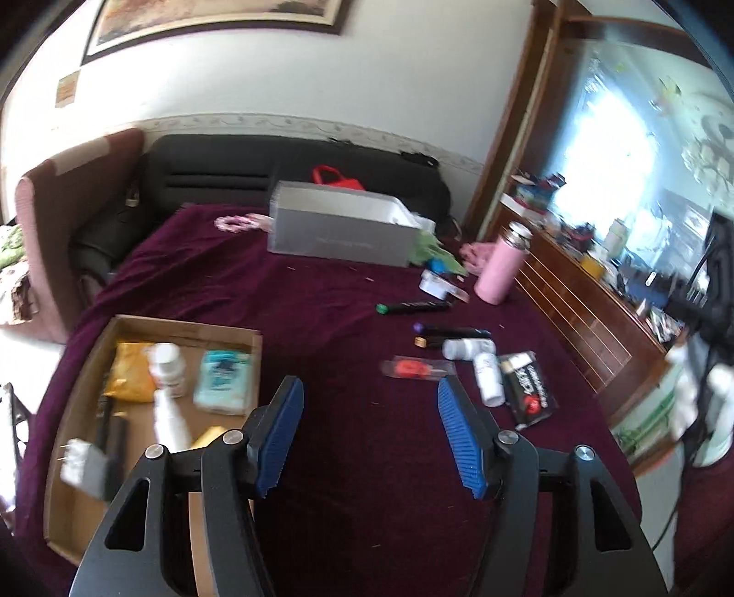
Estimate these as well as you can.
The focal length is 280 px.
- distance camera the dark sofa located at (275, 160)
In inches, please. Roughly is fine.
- 49 in, roughly.
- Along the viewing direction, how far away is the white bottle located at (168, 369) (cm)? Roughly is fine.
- 21 cm, roughly.
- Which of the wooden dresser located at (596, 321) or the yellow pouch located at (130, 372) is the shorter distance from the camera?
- The yellow pouch sits closer.
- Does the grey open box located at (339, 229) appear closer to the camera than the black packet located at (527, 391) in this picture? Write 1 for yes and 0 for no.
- 0
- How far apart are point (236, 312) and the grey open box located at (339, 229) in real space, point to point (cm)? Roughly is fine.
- ~24 cm
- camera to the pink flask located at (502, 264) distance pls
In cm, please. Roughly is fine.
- 52 cm.
